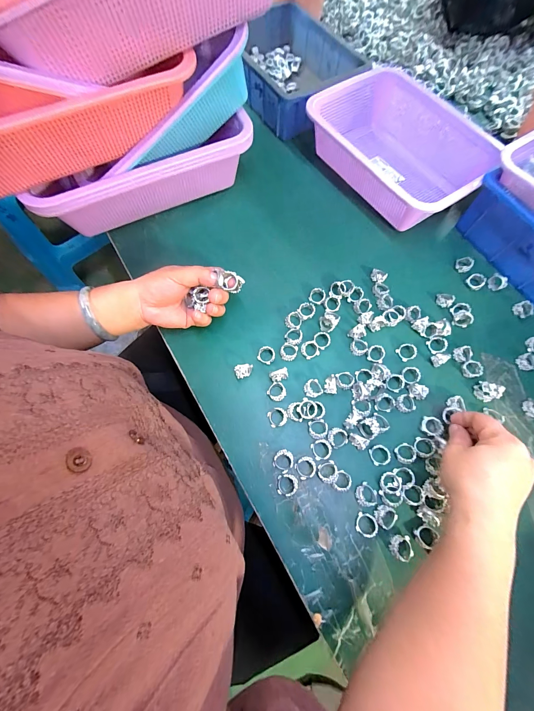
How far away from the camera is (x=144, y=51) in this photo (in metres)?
0.264

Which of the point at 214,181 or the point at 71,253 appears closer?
the point at 214,181

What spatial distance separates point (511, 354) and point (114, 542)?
47.2cm

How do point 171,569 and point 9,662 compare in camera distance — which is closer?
point 9,662

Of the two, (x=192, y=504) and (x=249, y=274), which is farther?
(x=249, y=274)

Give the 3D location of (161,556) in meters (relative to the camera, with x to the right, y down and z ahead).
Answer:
(-0.061, 0.116, 0.160)

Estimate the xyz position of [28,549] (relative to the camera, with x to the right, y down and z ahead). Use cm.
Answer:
(-11.3, 9.2, 13.2)

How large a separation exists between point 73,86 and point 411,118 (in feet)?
1.616

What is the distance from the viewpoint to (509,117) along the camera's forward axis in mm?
511

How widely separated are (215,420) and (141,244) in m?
0.281

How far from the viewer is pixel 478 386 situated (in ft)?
1.130

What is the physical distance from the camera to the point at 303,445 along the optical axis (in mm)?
322

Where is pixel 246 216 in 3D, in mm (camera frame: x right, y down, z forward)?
(-32, -220, 438)

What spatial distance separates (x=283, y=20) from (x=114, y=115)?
48.4cm

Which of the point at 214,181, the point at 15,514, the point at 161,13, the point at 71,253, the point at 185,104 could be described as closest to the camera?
the point at 15,514

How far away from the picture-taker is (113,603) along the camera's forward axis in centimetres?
13.8

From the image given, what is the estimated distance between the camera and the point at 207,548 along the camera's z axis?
178 millimetres

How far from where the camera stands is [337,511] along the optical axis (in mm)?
301

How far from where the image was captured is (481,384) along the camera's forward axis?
342 mm

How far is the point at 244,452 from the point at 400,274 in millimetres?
331

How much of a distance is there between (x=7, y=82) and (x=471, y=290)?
55.2 centimetres

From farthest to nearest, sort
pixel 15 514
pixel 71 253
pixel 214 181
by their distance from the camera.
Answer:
pixel 71 253 > pixel 214 181 > pixel 15 514

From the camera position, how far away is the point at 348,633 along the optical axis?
26.7cm
